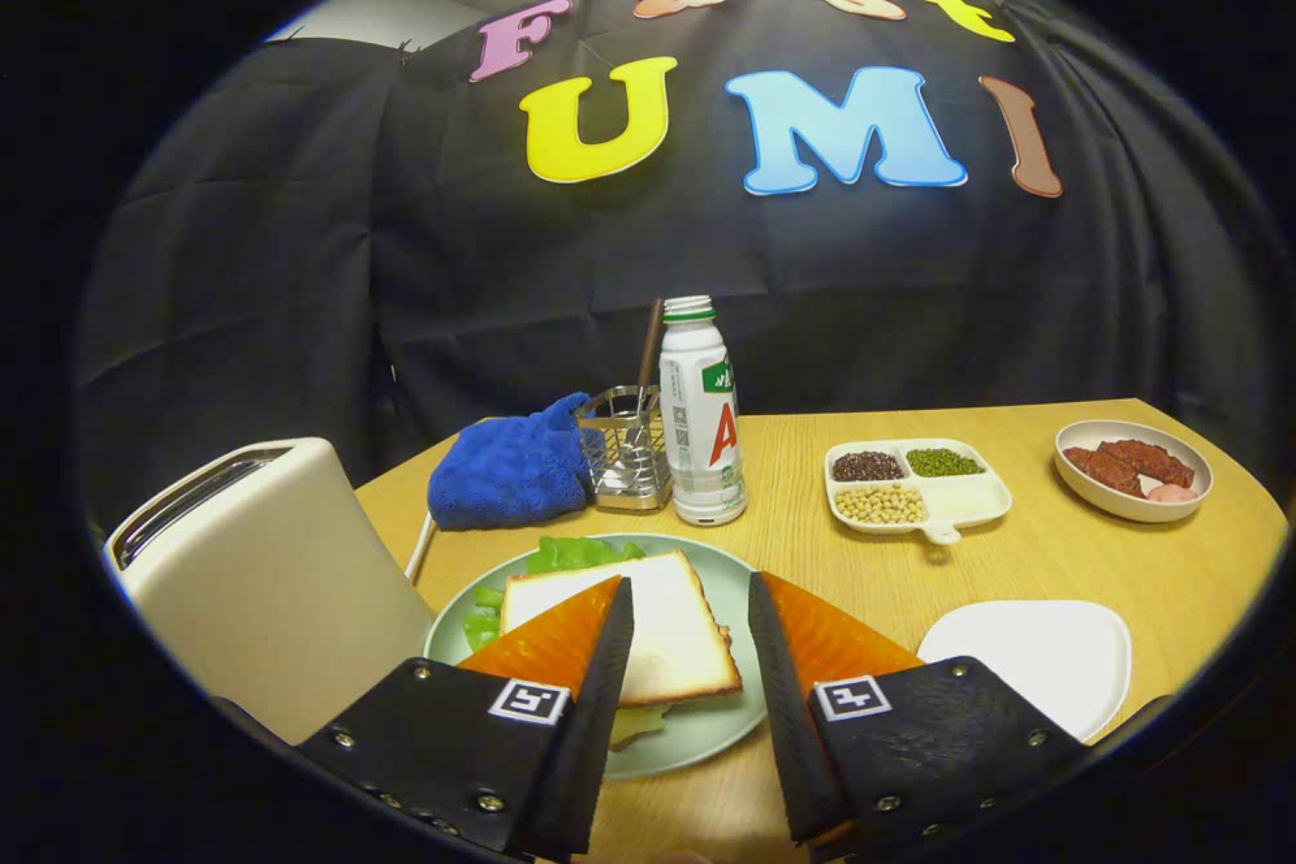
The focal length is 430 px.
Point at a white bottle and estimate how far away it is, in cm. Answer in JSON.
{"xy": [699, 384], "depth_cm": 31.3}
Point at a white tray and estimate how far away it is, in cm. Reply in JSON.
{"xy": [964, 497], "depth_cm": 29.9}
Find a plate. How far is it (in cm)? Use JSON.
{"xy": [711, 722], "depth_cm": 14.3}
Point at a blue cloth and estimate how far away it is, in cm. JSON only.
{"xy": [508, 482], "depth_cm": 35.6}
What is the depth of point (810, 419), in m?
0.58
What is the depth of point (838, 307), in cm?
59.4
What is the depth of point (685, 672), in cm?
13.6
